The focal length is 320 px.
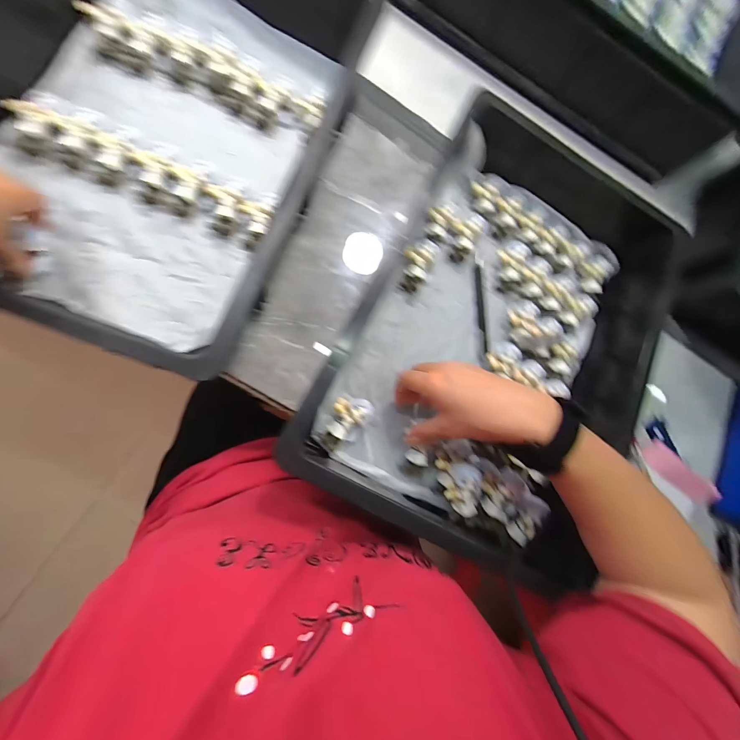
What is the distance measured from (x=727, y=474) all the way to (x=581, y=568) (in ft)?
1.166

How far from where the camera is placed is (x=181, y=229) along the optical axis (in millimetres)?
331

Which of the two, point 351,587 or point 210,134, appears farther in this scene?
point 210,134

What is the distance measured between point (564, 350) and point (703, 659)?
0.275 meters

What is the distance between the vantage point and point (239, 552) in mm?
226

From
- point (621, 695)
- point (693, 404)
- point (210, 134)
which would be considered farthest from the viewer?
point (693, 404)

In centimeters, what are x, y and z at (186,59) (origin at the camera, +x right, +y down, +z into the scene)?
(-20.0, -33.8, 34.6)

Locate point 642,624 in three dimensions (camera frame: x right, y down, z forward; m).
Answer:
(0.185, 0.173, 0.215)

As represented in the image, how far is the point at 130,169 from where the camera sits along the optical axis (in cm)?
32.2

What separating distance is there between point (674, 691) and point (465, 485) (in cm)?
16.8

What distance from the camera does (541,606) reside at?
254 mm

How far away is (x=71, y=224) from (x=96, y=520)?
833 millimetres

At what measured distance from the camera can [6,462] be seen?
0.674 m

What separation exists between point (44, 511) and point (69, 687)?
34.45 inches

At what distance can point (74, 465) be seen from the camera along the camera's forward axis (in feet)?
2.538

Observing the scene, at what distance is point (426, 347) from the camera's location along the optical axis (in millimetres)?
377

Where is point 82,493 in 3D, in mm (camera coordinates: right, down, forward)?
(-715, 308, 789)

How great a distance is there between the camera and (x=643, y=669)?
0.636 feet

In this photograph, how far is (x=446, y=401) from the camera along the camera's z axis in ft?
0.893

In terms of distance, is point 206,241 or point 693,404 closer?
point 206,241

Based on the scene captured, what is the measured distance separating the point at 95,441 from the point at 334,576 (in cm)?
88.1

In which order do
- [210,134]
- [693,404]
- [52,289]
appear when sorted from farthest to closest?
[693,404] > [210,134] > [52,289]

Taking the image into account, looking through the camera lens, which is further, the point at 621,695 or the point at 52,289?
the point at 52,289
